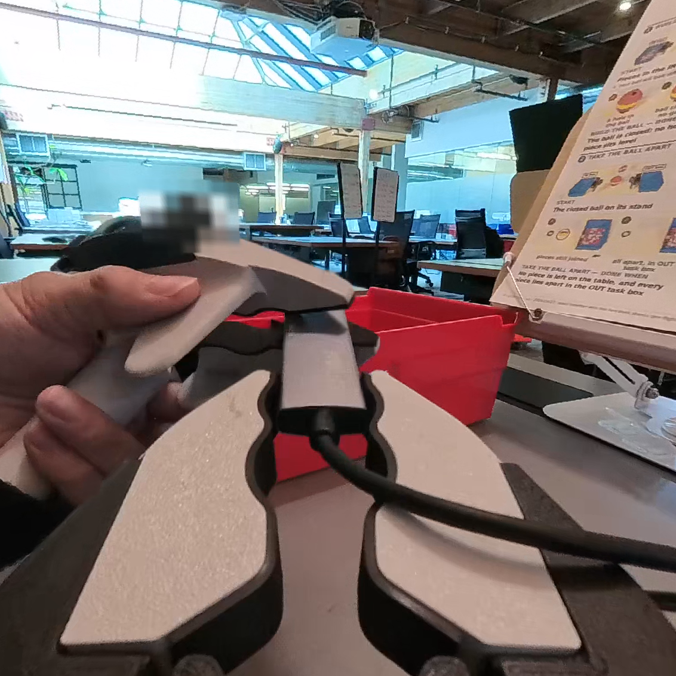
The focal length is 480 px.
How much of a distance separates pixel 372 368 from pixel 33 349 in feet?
0.723

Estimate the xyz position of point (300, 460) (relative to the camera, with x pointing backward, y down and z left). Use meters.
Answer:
(-0.329, 0.090, 0.028)

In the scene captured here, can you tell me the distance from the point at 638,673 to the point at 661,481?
1.196 ft

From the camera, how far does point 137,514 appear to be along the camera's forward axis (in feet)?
0.252

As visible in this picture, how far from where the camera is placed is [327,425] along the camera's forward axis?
0.351 feet

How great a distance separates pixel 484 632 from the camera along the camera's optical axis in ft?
0.196

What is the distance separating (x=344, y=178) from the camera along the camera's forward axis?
309.8cm

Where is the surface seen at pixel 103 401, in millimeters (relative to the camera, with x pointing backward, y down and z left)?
(-175, 26, 89)

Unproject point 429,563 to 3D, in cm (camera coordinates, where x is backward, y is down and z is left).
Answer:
(-7.0, 3.5, -1.4)

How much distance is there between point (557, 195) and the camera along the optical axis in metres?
0.466

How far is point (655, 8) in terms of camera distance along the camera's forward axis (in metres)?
0.490

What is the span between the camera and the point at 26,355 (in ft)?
0.560

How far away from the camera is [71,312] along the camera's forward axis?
0.166 m

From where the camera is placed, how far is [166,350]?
0.466 ft
